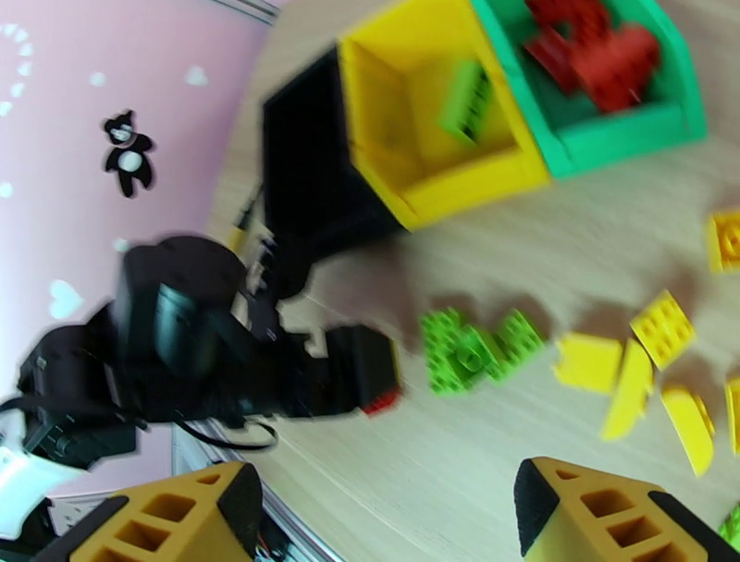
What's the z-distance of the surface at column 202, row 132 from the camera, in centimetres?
56.5 centimetres.
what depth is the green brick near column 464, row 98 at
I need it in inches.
10.4 inches.
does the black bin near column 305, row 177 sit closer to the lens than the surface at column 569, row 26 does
No.
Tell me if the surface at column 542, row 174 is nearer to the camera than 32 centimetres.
Yes.
